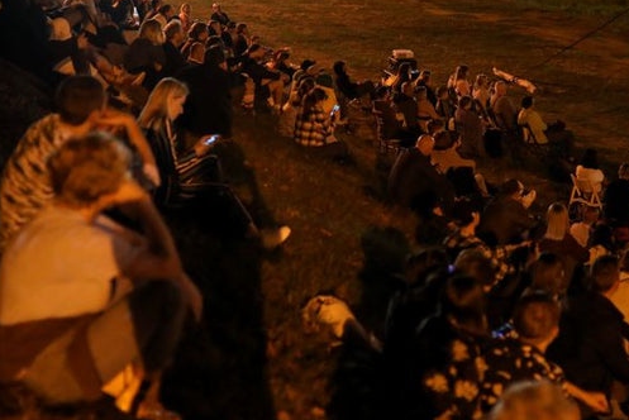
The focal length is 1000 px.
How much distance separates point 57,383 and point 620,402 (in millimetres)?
3153

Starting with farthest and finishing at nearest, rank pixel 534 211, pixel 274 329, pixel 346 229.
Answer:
1. pixel 534 211
2. pixel 346 229
3. pixel 274 329

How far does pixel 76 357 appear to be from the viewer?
164 inches

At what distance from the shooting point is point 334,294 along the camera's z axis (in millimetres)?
6852

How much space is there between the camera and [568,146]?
1345cm

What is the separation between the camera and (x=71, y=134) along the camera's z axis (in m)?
4.53

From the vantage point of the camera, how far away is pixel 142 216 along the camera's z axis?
169 inches

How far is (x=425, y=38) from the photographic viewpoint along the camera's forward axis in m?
23.7

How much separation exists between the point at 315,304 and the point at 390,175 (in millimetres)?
3925

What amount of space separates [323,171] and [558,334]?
17.8 feet

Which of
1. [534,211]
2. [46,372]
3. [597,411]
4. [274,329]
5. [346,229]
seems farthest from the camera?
[534,211]

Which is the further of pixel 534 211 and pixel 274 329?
pixel 534 211

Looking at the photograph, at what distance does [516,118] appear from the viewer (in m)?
13.6

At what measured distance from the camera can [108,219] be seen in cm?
419

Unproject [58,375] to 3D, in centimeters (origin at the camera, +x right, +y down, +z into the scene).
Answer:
(-105, 68, 420)

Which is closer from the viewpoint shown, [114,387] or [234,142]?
[114,387]

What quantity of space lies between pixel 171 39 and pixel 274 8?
16352 millimetres

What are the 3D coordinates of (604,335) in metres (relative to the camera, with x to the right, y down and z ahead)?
(1.53, 0.66, 5.18)

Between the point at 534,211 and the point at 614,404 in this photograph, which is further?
the point at 534,211

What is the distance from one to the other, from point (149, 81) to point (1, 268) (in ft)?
20.2

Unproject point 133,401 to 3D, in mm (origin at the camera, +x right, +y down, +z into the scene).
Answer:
(-798, 850, 4497)

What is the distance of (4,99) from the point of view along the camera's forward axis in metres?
8.61

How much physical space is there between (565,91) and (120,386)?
52.3 feet
